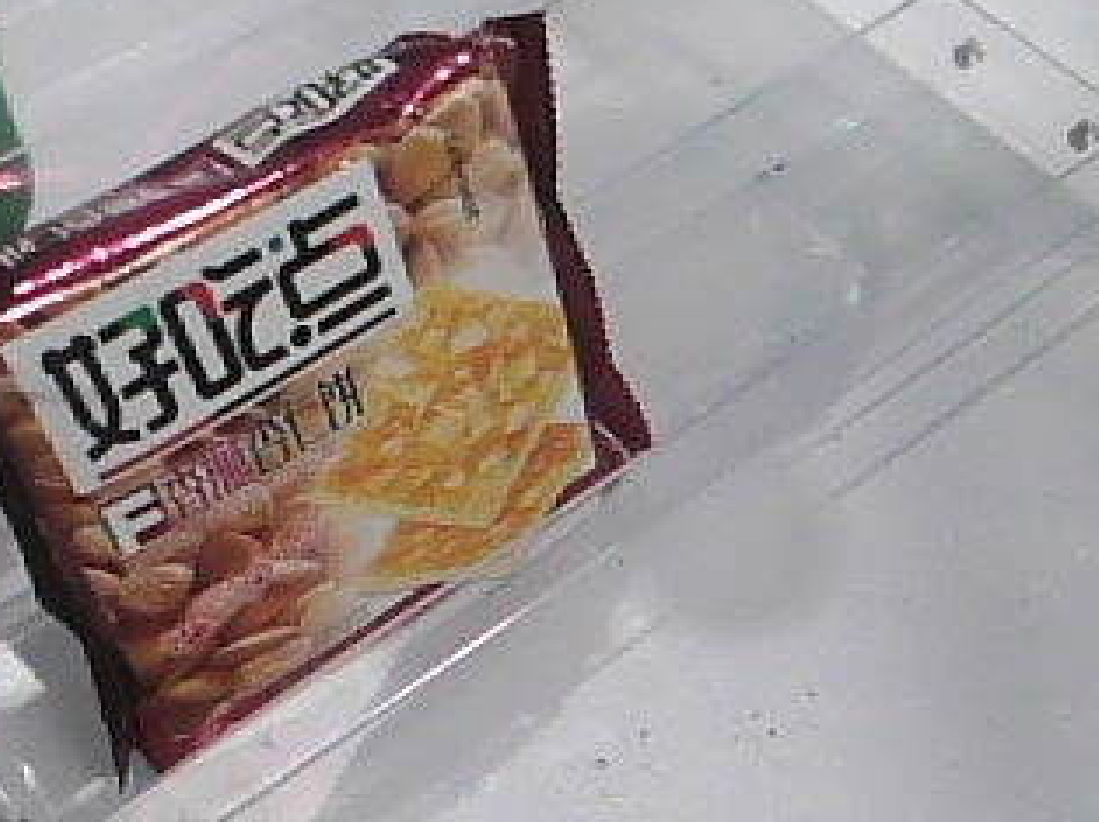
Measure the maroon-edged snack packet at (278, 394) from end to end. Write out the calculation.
Real span ~ 13.4 cm
Opposite edges: (21, 542), (568, 229)
Apparent span = sqrt((568 - 21)**2 + (542 - 229)**2) = 630 px
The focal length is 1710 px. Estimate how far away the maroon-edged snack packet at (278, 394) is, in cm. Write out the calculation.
Distance = focal length * real span / apparent span = 1710 * 13.4 / 630 = 36.4 cm
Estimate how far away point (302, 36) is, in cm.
53.8
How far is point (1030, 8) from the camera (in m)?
0.544
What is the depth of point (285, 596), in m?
0.369
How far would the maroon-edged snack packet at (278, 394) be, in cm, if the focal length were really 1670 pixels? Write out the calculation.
Distance = focal length * real span / apparent span = 1670 * 13.4 / 630 = 35.5 cm
